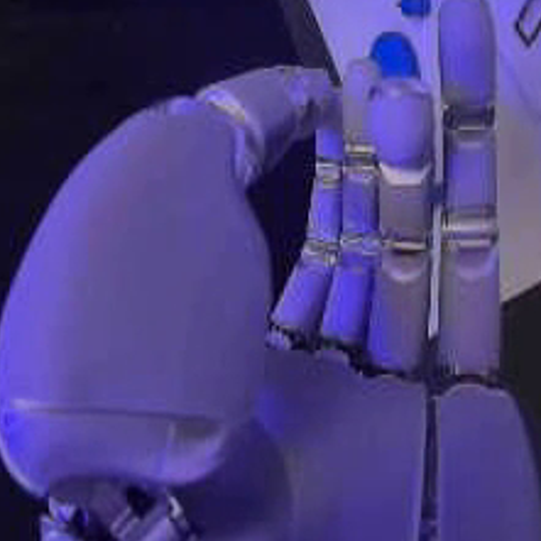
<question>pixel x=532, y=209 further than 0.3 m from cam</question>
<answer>no</answer>
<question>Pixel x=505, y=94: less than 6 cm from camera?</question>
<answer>no</answer>
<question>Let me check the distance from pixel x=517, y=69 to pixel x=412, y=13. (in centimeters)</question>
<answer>8.4 cm</answer>
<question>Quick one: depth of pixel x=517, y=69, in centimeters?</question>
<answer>11.7 cm</answer>
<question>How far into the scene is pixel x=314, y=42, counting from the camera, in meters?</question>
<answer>0.395 m</answer>
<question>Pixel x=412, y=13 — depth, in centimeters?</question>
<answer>17.2 cm</answer>
